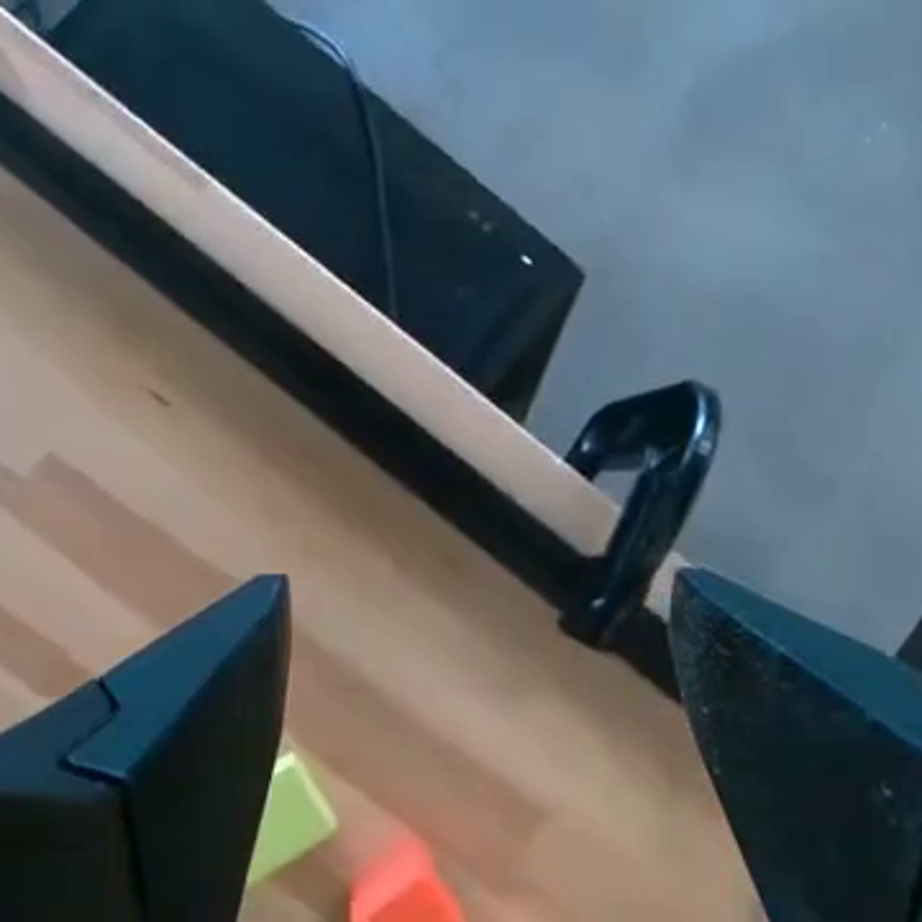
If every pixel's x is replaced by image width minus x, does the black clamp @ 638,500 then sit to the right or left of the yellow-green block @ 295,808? left
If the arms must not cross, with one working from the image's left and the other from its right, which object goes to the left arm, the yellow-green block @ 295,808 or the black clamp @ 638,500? the yellow-green block
